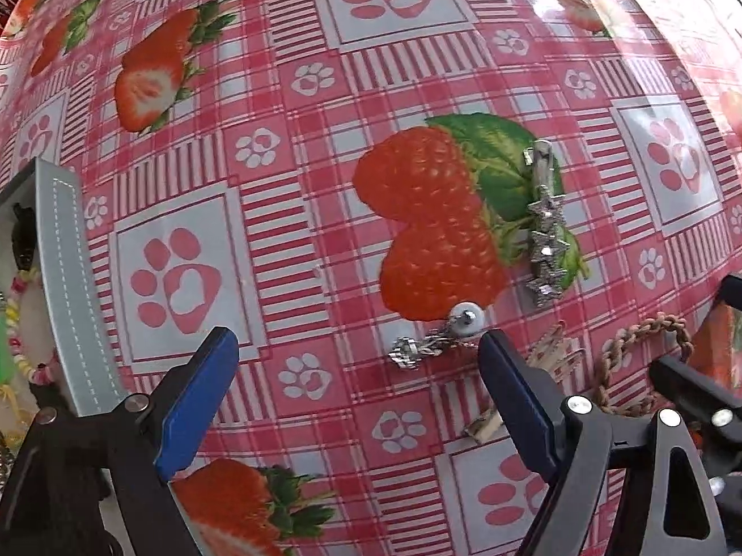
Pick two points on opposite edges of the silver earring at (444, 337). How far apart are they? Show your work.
True size ≈ 3.6 cm
Opposite edges: (397, 365), (484, 315)
Size in the image = √((484 - 397)² + (365 - 315)²) = 100 px
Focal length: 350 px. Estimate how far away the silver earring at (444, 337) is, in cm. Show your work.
Depth = focal length × true size / size in the image = 350 × 3.6 / 100 = 12.6 cm
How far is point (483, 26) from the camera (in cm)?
14.5
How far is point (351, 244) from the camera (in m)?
0.131
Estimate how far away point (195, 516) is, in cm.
11.4
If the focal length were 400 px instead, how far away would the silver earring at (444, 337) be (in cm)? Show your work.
Depth = focal length × true size / size in the image = 400 × 3.6 / 100 = 14.4 cm
